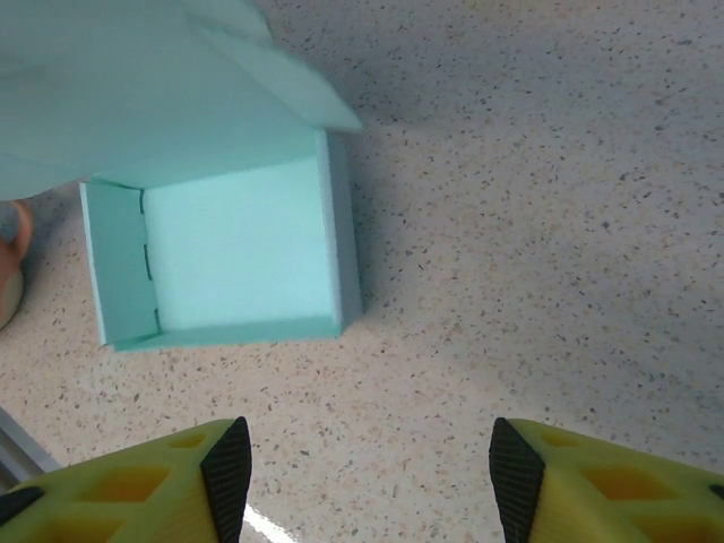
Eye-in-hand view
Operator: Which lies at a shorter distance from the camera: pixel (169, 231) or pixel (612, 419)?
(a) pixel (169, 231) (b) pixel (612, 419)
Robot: b
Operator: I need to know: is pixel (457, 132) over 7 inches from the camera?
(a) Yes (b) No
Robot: a
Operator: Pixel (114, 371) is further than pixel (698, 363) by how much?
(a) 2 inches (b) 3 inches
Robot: b
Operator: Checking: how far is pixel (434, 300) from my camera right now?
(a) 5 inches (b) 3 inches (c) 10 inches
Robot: c
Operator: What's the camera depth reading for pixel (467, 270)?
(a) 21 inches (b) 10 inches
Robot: b
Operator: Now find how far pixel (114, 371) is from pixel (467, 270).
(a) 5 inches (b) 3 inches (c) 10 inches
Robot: c
